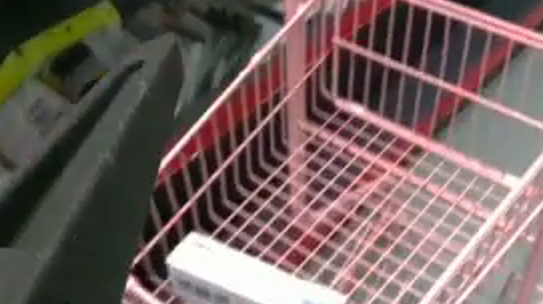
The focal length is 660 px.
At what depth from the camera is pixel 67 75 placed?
1074mm

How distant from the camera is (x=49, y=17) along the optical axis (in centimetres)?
116.0

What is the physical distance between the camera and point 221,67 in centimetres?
110.3

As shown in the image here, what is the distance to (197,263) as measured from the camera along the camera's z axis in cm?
71.3

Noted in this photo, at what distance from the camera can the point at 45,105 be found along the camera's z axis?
1.065 m

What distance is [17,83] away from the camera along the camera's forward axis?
109.2cm

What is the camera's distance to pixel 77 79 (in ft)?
3.462
